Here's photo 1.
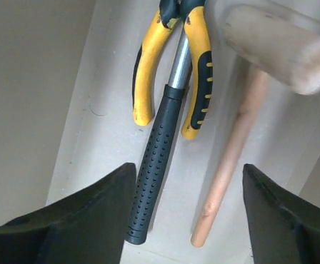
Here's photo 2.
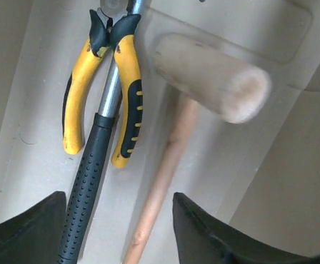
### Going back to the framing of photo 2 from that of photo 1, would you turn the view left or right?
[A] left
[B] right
[B]

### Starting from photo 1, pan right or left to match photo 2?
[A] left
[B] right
[B]

